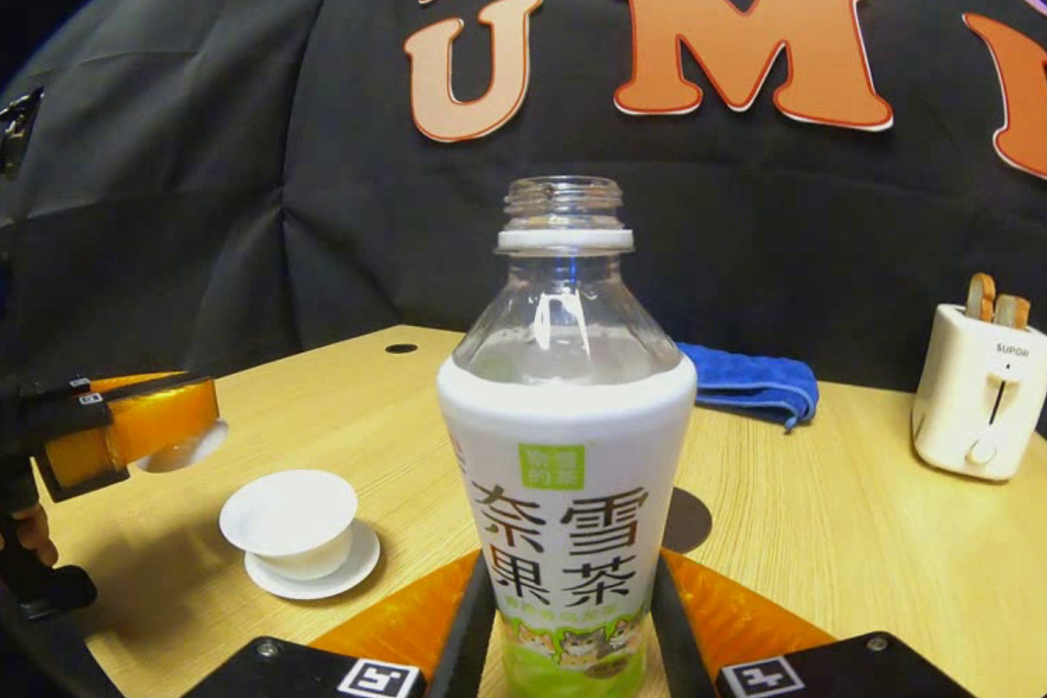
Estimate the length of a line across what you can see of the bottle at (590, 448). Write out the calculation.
True size ≈ 4.9 cm
Edges: (446, 421), (676, 464)
Apparent size = √((676 - 446)² + (464 - 421)²) = 234 px
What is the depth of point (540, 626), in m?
0.107
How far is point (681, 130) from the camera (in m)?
0.482
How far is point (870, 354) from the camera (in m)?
0.492
